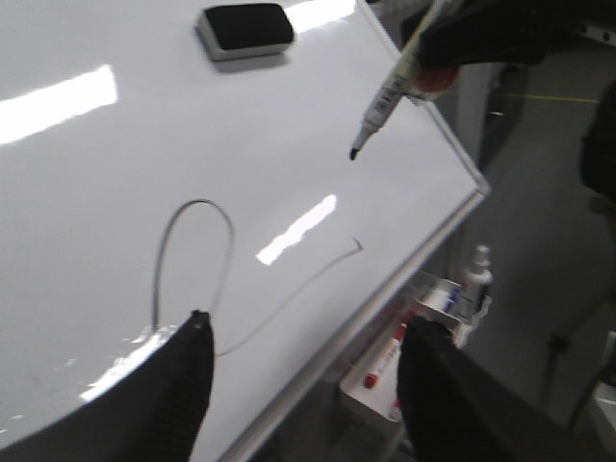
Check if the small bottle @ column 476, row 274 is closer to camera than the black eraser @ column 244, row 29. no
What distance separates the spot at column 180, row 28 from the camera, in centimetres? 49.0 centimetres or so.
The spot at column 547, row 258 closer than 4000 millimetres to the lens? yes
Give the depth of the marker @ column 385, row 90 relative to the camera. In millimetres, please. I'd estimate 284 millimetres.
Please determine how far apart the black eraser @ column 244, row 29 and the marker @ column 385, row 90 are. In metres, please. Close to 0.279 metres.
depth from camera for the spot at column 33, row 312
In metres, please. Depth: 0.320 metres.
